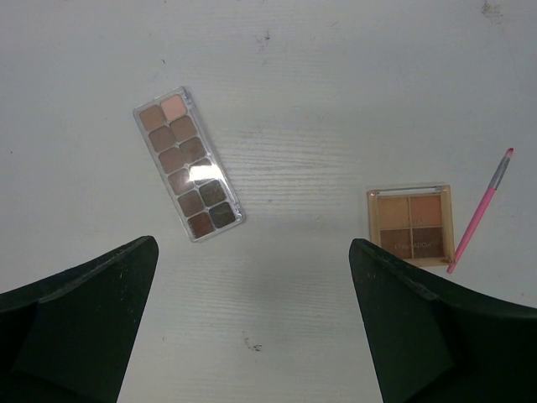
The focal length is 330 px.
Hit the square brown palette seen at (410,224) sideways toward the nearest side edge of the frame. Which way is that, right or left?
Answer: right
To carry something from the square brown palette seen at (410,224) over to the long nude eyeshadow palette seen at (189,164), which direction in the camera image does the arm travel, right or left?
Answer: left
